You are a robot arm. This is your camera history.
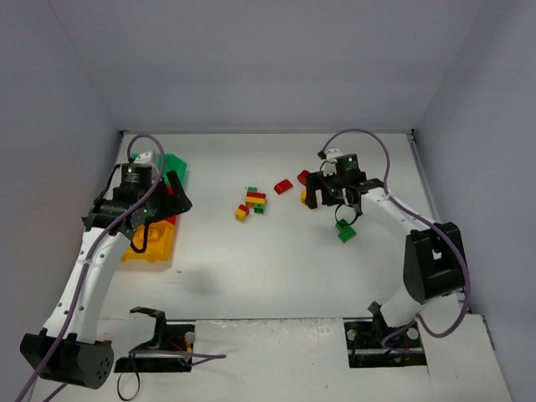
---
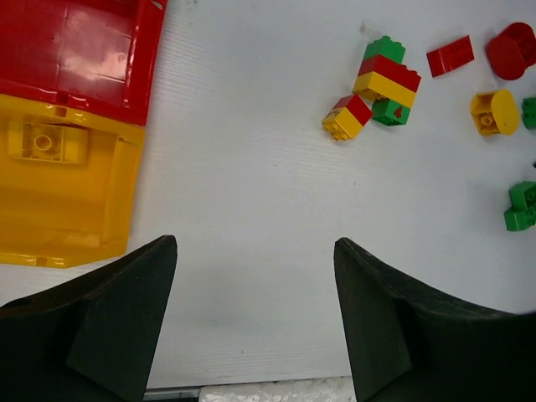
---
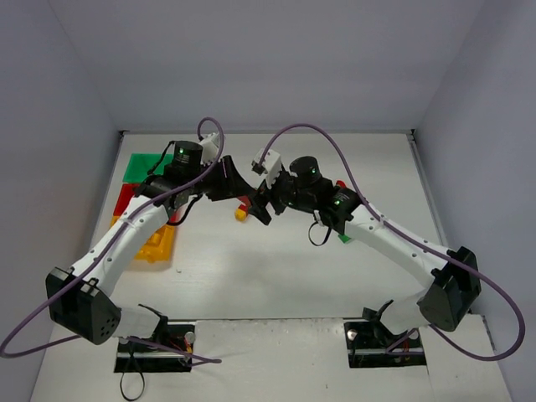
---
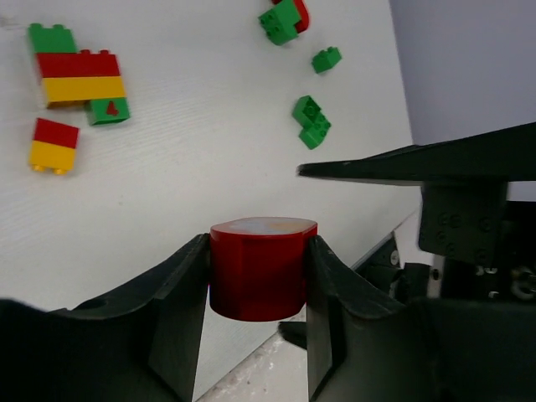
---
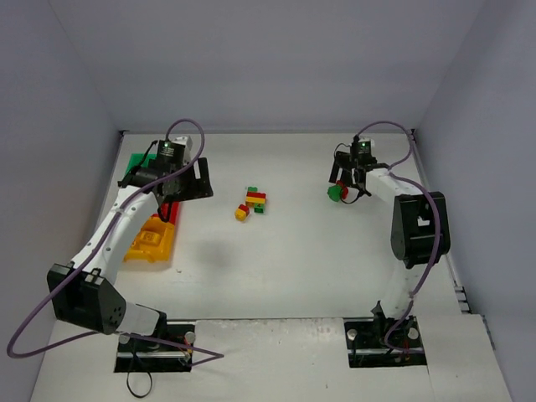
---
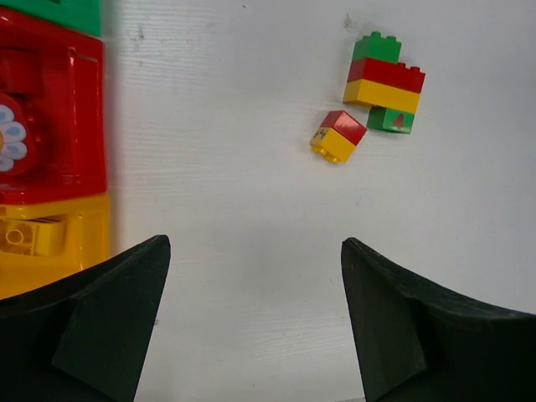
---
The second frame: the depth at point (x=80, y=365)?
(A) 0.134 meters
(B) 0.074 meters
B
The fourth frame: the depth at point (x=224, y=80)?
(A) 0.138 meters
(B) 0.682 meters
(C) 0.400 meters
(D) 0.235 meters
C
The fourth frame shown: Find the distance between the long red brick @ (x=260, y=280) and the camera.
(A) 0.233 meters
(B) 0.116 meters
B
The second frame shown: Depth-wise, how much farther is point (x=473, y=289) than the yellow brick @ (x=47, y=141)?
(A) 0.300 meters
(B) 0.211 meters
B
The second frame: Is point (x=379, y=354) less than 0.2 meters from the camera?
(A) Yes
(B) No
A
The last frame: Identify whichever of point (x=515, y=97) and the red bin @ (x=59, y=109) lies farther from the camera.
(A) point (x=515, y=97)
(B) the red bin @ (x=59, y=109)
A
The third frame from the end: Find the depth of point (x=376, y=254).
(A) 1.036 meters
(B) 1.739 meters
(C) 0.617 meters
C
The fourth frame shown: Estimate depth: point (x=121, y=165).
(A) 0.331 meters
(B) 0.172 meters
A
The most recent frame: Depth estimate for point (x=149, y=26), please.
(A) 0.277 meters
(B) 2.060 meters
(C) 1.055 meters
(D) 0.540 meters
A
